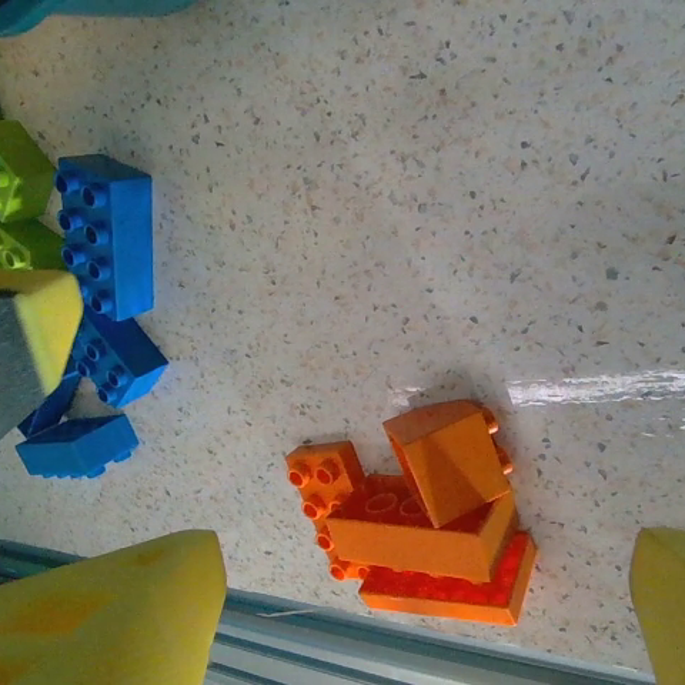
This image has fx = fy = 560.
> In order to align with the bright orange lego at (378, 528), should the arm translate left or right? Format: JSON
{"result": "left"}
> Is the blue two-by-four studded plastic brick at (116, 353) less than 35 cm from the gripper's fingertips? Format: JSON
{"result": true}
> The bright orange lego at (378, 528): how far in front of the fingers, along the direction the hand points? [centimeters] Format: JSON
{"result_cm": 8}
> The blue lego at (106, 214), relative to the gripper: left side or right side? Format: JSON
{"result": "left"}
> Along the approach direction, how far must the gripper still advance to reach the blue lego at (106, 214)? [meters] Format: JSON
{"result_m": 0.15}
